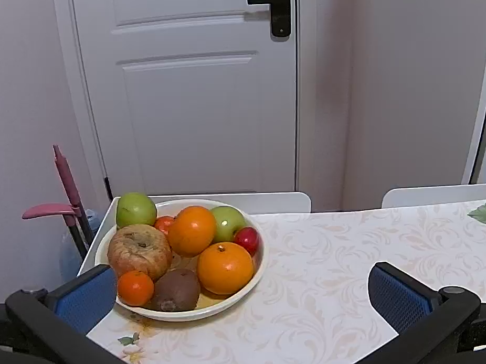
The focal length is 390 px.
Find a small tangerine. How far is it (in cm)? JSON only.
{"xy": [136, 287], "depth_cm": 35.9}
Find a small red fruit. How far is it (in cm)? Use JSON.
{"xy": [246, 238], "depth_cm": 44.0}
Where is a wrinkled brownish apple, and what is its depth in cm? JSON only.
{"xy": [139, 250], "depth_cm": 39.5}
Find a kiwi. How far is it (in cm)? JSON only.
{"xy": [177, 289], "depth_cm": 37.3}
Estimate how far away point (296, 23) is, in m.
1.220
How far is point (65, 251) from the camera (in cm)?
121.3
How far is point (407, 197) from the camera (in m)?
0.527
